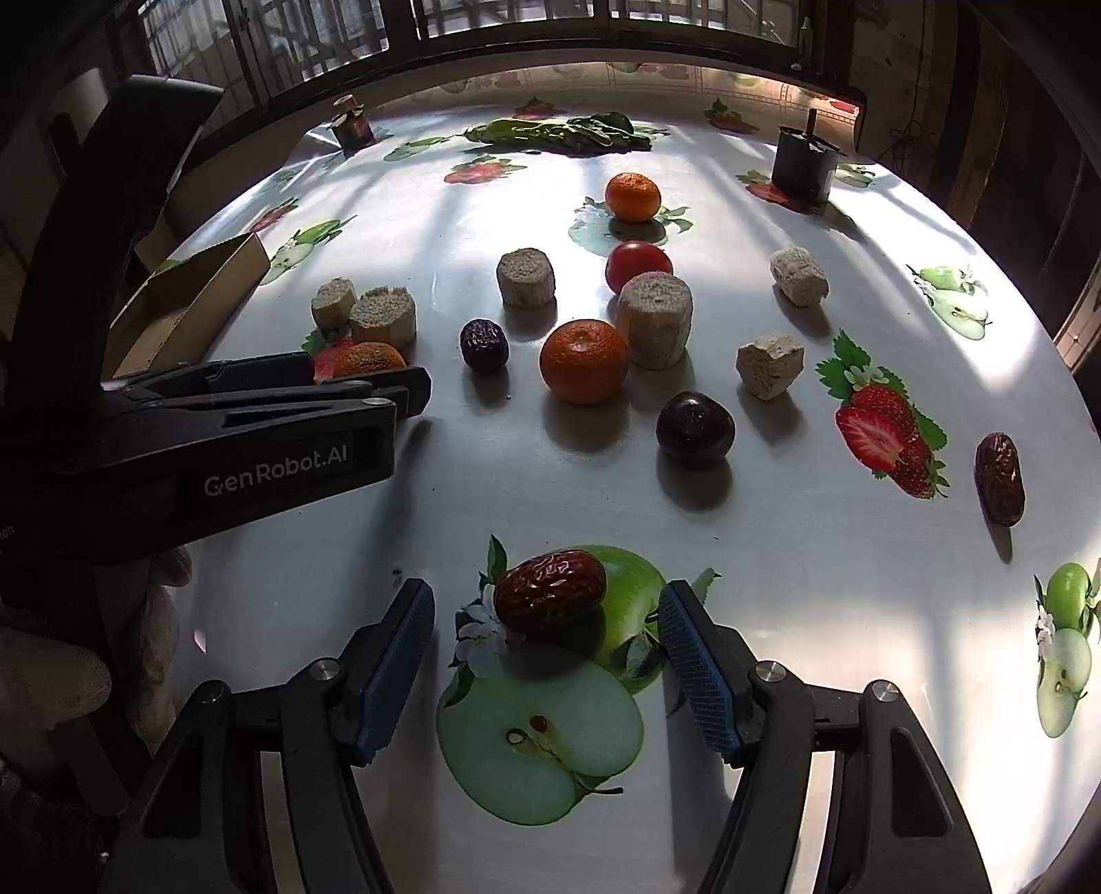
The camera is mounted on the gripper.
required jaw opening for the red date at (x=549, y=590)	21 mm
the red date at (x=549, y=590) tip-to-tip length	32 mm
